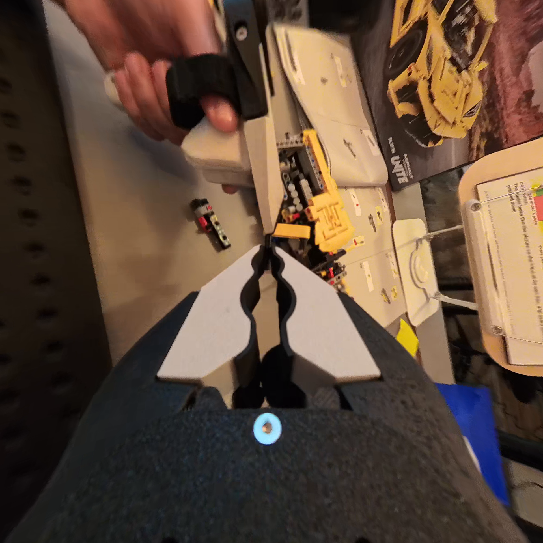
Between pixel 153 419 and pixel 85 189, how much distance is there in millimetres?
201

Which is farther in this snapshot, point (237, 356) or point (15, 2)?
point (15, 2)

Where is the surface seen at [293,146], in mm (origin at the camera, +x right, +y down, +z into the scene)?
(26, -147, 267)

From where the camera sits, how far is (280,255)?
122 mm

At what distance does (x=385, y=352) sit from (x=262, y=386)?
0.234m

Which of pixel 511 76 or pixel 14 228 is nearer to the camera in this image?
pixel 14 228

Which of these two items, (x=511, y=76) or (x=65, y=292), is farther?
(x=511, y=76)

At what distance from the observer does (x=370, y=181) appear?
40.0 cm

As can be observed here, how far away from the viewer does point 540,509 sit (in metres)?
2.971

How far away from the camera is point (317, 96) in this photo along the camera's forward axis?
0.361m

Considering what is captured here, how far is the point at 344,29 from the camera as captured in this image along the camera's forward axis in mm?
165

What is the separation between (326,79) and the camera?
1.252ft

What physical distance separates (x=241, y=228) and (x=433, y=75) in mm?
429

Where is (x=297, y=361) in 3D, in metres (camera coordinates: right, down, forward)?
(0.008, 0.027, 0.069)

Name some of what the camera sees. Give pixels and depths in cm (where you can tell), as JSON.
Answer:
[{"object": "yellow car model", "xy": [317, 205], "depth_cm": 24.3}, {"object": "small black pin", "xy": [267, 245]}]

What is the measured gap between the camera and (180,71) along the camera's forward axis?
0.120 meters

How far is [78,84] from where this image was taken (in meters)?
0.186

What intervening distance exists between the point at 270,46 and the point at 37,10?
262 mm
